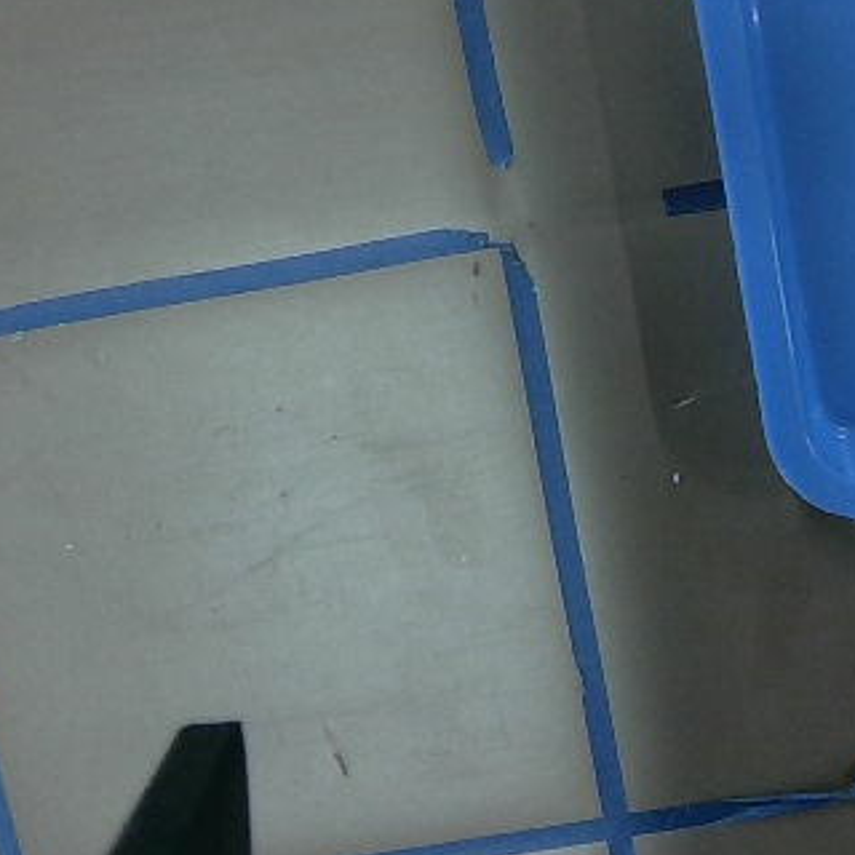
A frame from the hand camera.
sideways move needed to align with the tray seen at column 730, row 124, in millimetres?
right 50mm

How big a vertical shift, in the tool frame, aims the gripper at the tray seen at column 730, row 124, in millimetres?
up 83mm

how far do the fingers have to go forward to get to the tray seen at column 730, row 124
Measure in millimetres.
260mm

